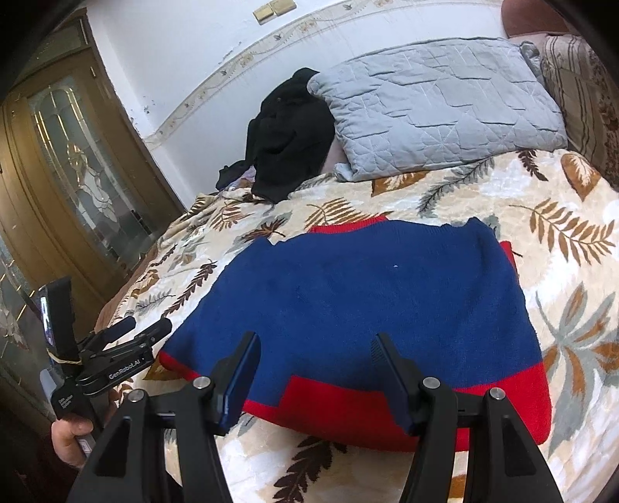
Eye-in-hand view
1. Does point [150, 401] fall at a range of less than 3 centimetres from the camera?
no
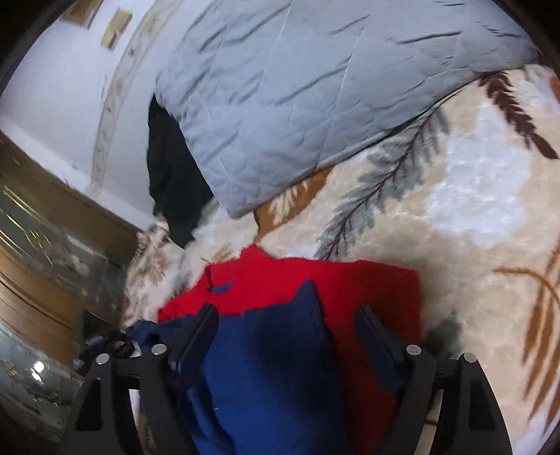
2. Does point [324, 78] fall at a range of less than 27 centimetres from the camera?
yes
